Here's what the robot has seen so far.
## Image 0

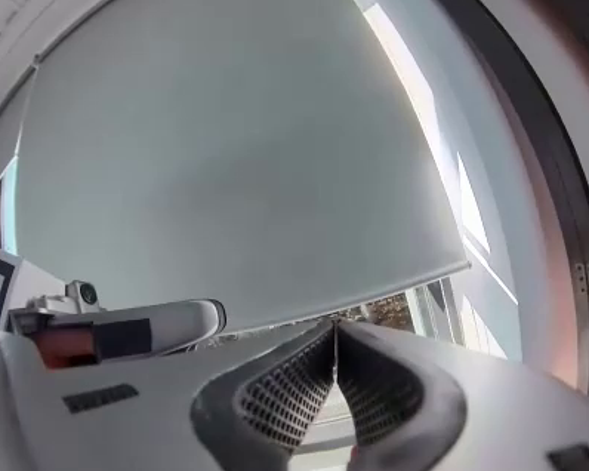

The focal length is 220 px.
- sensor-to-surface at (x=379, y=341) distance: 81 mm.
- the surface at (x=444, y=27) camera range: 253 mm.
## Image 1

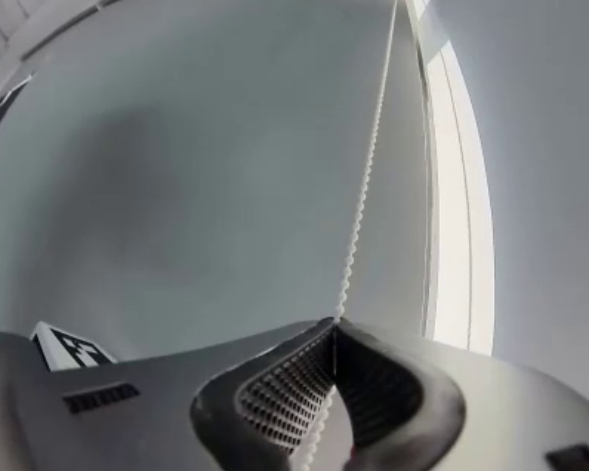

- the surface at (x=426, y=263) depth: 211 mm.
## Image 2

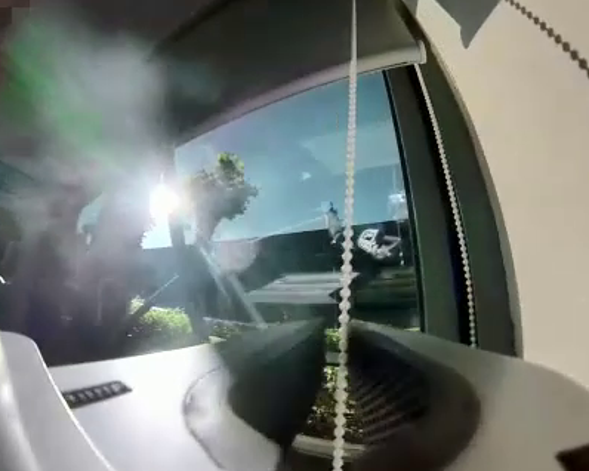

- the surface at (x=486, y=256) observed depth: 150 mm.
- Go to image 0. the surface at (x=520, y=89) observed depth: 180 mm.
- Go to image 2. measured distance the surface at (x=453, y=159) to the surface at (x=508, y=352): 188 mm.
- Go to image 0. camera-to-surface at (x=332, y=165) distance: 411 mm.
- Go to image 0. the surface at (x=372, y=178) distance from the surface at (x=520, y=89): 294 mm.
